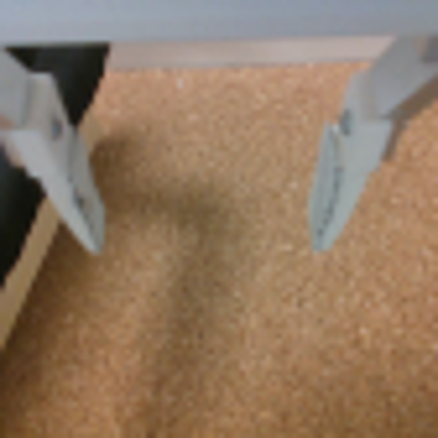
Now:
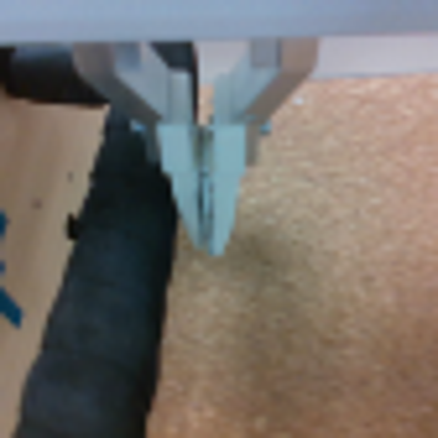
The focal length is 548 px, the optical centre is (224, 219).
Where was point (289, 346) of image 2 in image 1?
[111, 268]
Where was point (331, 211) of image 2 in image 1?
[175, 170]
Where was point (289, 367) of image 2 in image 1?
[106, 283]
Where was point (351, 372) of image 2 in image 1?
[150, 288]
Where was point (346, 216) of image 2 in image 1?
[185, 175]
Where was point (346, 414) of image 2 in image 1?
[136, 316]
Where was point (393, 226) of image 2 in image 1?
[217, 183]
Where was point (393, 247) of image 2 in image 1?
[212, 199]
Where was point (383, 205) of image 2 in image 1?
[215, 167]
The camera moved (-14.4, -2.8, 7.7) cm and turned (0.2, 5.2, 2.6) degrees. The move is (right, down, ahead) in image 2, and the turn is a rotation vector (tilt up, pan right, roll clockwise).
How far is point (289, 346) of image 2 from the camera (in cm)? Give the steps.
Match in image 1: (111, 268)
Lens distortion: small
Corrected for the turn = (111, 268) rotated by (-0.2, -5.2, -2.6) degrees = (60, 277)
Shift in x = 60 - 289 = -229 px
Pixels from centre = 60 - 224 = -164 px
Depth = (focal length · move right - pixels from centre · move ahead) / shift = (548 · (-14.4) - (-164) · 7.7) / (-229) = (-7891.2 - (-1262.8)) / (-229) = -6628.4 / (-229) = 28.9 cm
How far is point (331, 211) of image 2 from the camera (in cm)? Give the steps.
Match in image 1: (175, 170)
Lens distortion: small
Corrected for the turn = (175, 170) rotated by (-0.2, -5.2, -2.6) degrees = (122, 175)
Shift in x = 122 - 331 = -209 px
Pixels from centre = 122 - 224 = -102 px
Depth = (focal length · move right - pixels from centre · move ahead) / shift = (548 · (-14.4) - (-102) · 7.7) / (-209) = (-7891.2 - (-785.4)) / (-209) = -7105.8 / (-209) = 34.0 cm
